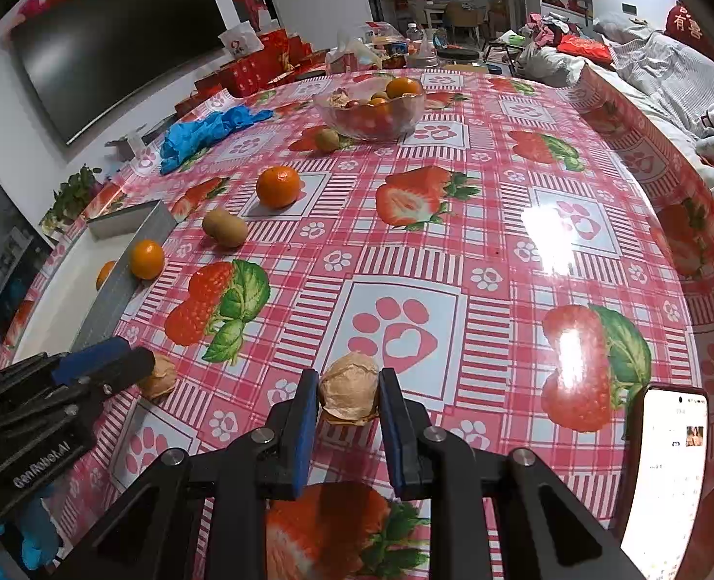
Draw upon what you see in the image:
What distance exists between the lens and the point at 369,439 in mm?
127

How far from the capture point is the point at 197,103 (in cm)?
141.9

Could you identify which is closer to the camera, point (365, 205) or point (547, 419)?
point (547, 419)

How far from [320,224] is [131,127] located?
216.6 cm

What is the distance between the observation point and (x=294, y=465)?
6.6cm

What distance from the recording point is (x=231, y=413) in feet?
0.480

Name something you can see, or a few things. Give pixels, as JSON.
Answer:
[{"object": "phone", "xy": [670, 477]}]

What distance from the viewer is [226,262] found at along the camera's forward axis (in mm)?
221

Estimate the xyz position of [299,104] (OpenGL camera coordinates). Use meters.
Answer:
(-0.096, 0.322, -0.439)

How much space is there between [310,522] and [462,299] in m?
0.142

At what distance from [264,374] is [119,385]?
83mm

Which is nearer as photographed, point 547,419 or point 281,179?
point 547,419

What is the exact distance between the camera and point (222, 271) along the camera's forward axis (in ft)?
0.707

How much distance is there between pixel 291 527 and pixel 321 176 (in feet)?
0.894

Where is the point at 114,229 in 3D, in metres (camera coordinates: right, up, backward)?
(-0.325, 0.087, -0.299)

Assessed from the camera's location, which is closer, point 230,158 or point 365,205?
point 365,205

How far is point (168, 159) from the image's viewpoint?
41.0cm

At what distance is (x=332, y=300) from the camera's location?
180 millimetres
